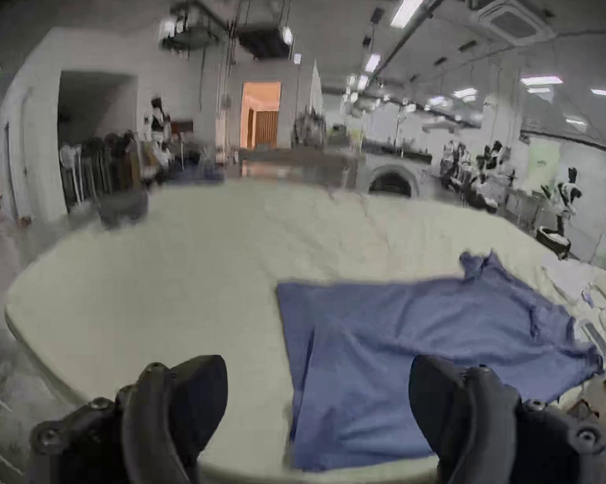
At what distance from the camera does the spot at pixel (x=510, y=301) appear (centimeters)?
About 35.8 centimeters from the camera.

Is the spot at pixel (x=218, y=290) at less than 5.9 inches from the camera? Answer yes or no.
No.

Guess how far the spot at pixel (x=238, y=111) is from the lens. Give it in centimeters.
The depth is 573.7 centimeters.

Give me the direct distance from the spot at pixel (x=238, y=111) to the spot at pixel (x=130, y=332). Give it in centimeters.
My estimate is 695.9 centimeters.

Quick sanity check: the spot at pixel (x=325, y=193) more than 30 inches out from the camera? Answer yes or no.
Yes.

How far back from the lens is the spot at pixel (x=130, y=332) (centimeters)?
About 26.0 centimeters from the camera.

